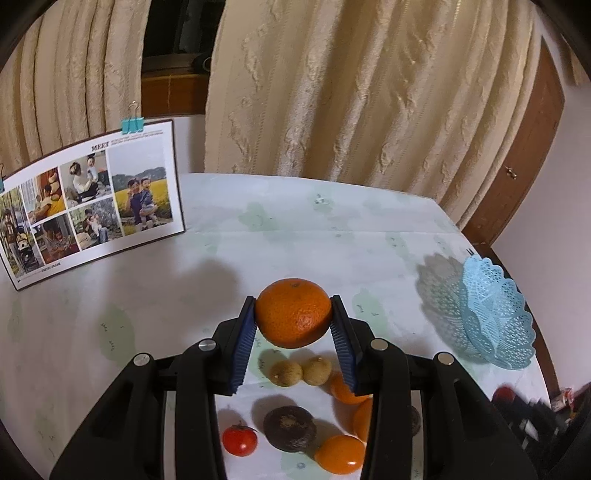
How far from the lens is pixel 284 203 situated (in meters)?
0.355

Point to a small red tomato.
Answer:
(239, 440)

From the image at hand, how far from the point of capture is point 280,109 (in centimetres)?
44.9

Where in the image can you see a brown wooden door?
[525, 155]

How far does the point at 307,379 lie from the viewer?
0.553 ft

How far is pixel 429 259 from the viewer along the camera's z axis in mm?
344

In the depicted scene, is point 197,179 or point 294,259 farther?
point 197,179

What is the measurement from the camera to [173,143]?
215mm

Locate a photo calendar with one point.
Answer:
[92,207]

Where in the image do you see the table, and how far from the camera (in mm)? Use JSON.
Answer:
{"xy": [332, 229], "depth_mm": 337}

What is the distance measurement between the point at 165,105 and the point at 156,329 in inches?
21.51

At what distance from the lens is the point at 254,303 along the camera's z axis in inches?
4.30

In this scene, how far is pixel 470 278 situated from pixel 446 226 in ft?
0.634

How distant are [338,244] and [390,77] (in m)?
0.518

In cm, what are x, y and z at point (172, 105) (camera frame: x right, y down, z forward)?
(-31.0, -35.6, 44.6)

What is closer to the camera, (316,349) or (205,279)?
(316,349)

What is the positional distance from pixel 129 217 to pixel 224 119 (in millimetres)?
375

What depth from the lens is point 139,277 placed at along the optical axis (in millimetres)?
209

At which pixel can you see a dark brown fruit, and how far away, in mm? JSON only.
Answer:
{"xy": [290, 428], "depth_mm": 126}

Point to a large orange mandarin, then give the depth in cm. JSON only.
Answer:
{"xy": [294, 313], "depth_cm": 9.9}

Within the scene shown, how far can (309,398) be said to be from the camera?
0.165 metres

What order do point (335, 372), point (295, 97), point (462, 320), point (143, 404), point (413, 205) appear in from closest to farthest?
point (143, 404) < point (335, 372) < point (462, 320) < point (295, 97) < point (413, 205)

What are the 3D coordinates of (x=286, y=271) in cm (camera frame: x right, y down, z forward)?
(-0.8, 3.3, 26.3)
